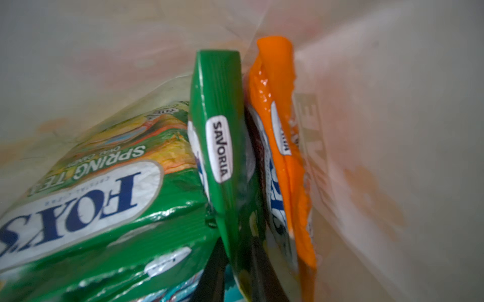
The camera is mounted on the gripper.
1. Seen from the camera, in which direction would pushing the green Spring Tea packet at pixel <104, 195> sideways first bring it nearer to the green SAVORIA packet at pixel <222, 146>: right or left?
right
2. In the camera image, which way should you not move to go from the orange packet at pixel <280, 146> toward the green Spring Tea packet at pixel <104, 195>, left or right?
right
